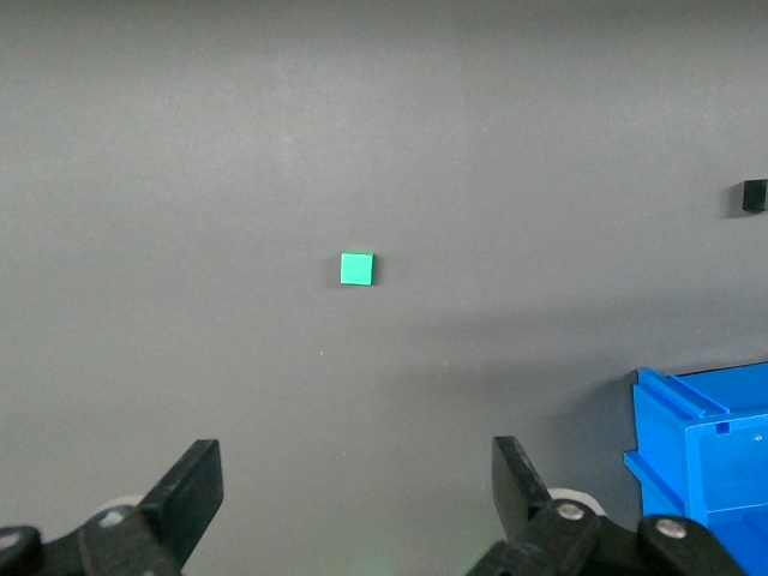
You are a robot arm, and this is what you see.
- Exercise: find the lateral displacement from the fingertips to the small bright green cube located at 355,263. Answer in a sentence.
- The sideways correction needed to align the end effector with the small bright green cube located at 355,263 is 2.8 cm to the left.
- What is the up/down distance the TCP must travel in the tool frame to align with the small bright green cube located at 355,263? Answer in a sentence.
- Measured in the wrist cam image, the small bright green cube located at 355,263's vertical distance from the end effector's aim line is 6.3 cm up.
- In 3D, how far are the fingertips from the blue bin located at 694,449? Answer in a sentence.
- Measured from the fingertips, the blue bin located at 694,449 is 44.1 cm away.
- How far into the scene is the small bright green cube located at 355,263, counting from the camera? Answer in a sentence.
- The small bright green cube located at 355,263 appears at a camera distance of 54.8 cm.
